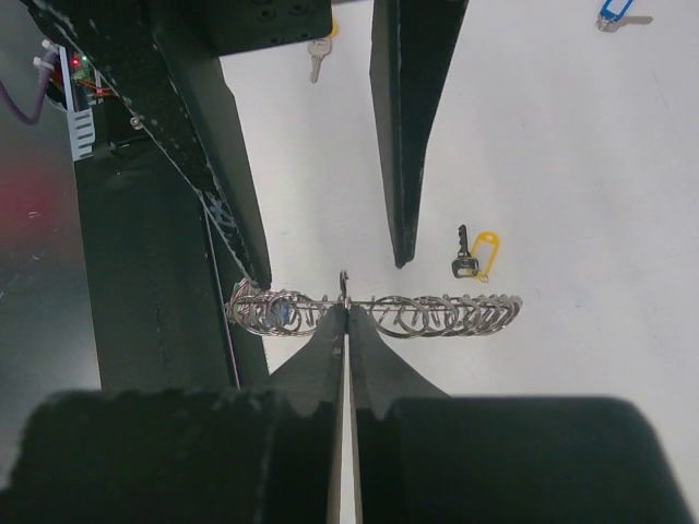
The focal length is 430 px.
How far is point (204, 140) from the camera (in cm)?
10.6
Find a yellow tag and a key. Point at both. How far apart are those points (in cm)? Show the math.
Yellow tag: pixel (486, 237), depth ~ 41.5 cm
Key: pixel (464, 266), depth ~ 41.1 cm
Difference in the image plane ~ 3.7 cm
Depth difference = 41.5 - 41.1 = 0.4 cm
Distance = sqrt(difference in the image plane**2 + depth difference**2) = sqrt(3.7**2 + 0.4**2) = 3.7 cm
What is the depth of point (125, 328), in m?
0.424
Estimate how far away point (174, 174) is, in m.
0.447
